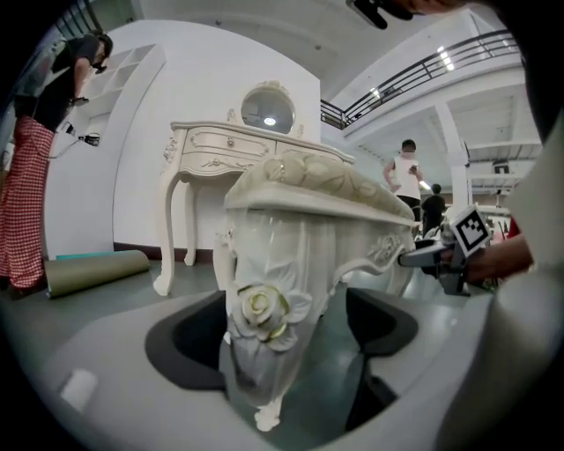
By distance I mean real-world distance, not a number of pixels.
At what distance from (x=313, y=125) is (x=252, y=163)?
0.88 meters

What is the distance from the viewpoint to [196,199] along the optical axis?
741 mm

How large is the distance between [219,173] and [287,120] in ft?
2.86

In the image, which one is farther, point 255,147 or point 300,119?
point 300,119

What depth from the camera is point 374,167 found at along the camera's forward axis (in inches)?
148.75

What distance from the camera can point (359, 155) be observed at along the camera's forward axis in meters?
3.35

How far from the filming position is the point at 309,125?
0.98m

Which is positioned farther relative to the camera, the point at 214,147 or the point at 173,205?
the point at 173,205

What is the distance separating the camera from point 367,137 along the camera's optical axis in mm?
2491

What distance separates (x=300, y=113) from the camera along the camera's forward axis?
936 millimetres

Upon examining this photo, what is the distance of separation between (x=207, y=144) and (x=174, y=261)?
770 millimetres

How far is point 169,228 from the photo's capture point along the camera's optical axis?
17.01 inches

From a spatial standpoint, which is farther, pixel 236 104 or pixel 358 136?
pixel 358 136

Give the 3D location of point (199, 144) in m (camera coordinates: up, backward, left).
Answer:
(0.310, -0.416, 0.322)

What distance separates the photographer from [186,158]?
417 millimetres

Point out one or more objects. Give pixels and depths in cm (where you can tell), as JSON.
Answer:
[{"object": "white dressing table", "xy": [234, 146], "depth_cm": 47.2}, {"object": "rose-carved leg", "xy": [264, 317]}]

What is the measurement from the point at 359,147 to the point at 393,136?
1032 millimetres

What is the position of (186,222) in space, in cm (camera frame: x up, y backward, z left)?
(1.3, -71.4, 59.8)
